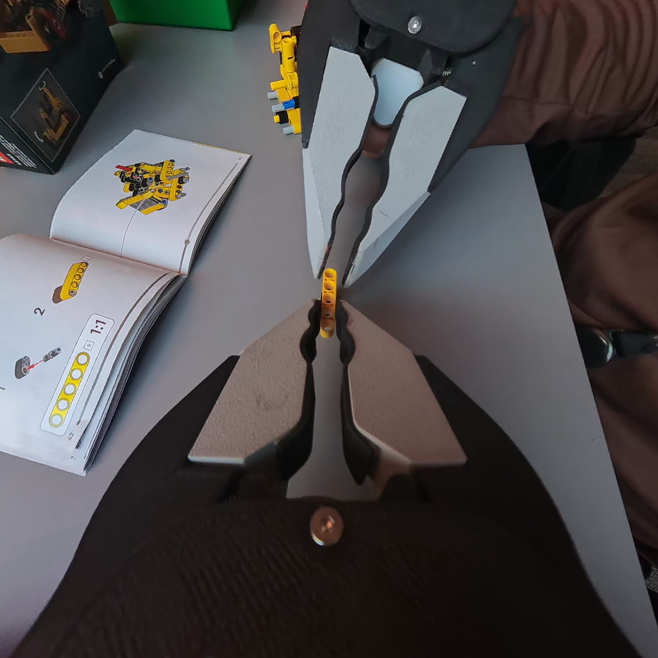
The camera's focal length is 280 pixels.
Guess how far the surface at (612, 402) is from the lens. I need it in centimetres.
19.2cm or so.
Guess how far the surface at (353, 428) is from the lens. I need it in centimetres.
7.2cm or so.
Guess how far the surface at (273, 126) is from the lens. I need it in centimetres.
24.4cm or so.
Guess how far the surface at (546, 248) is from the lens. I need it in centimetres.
20.4cm or so.
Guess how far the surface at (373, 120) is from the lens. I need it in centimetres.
16.4cm or so.
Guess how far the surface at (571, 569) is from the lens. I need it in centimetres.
4.8cm or so.
